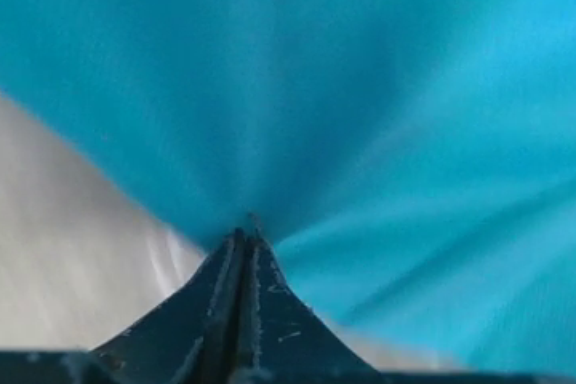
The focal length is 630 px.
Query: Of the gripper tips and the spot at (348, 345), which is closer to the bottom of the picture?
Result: The spot at (348, 345) is closer to the bottom edge than the gripper tips.
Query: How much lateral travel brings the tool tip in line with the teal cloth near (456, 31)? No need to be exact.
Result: Should be 4 centimeters right.
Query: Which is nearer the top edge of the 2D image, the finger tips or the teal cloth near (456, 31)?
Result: The teal cloth near (456, 31) is closer to the top edge than the finger tips.
